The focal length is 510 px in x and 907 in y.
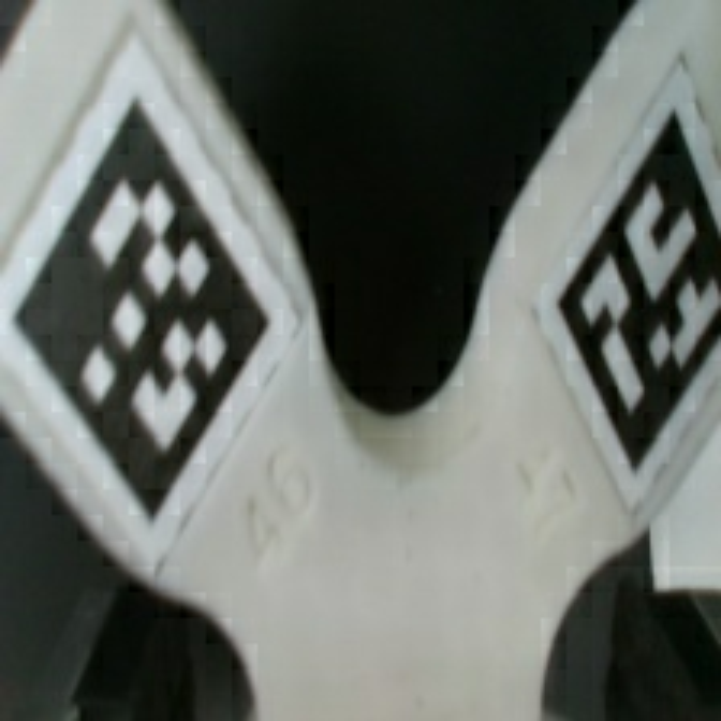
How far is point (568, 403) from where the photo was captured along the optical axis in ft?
0.226

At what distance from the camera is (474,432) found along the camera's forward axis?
6.8cm

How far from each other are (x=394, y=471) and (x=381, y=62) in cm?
4.9

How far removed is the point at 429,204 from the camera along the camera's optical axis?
4.01 inches

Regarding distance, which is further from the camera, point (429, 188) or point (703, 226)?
point (429, 188)

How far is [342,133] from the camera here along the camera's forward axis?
0.097 metres

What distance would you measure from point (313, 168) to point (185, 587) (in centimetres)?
5.1

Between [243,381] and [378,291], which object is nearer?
[243,381]

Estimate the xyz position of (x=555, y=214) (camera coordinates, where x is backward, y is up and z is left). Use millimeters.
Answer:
(-65, 10, -24)

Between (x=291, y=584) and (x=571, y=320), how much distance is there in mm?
42

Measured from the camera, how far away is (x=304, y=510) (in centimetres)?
6.5

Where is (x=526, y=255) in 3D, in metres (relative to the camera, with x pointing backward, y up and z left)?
(-0.065, 0.007, -0.021)

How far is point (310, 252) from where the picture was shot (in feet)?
0.329

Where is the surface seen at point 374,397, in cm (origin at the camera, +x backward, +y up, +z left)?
(-10.7, -0.5, -0.2)

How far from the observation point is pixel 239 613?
0.216ft

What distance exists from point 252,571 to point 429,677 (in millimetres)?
26

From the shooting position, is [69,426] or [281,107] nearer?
[69,426]

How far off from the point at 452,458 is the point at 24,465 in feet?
0.272

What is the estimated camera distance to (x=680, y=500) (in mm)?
121

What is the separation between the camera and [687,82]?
0.214ft
